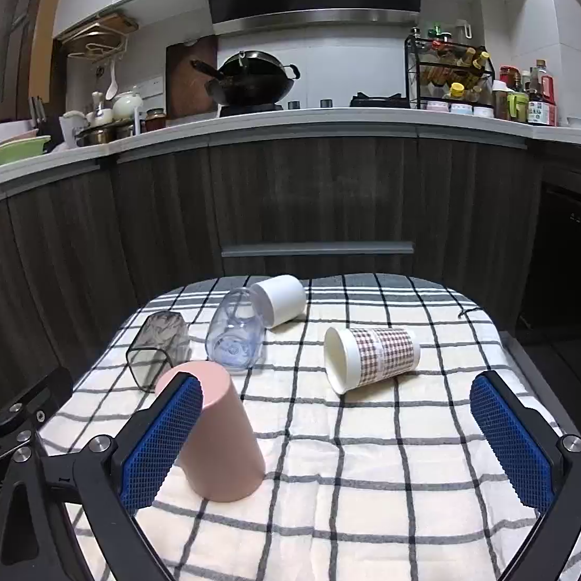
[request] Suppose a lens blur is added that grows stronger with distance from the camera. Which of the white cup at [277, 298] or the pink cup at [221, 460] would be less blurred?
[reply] the pink cup
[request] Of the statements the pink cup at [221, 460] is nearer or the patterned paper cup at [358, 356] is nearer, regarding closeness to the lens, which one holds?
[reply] the pink cup is nearer
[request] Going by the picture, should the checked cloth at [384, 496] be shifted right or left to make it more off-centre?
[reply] right
